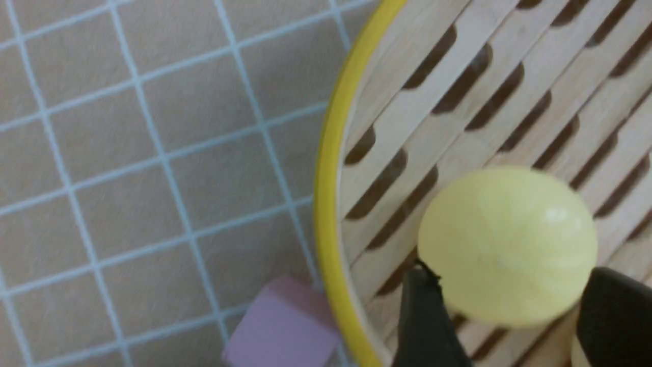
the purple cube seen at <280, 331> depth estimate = 16.6 centimeters
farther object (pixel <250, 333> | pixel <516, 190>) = pixel <250, 333>
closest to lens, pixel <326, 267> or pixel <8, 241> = pixel <326, 267>
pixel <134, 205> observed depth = 21.1 centimeters
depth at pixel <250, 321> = 16.7 centimeters
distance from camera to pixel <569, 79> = 16.7 centimeters
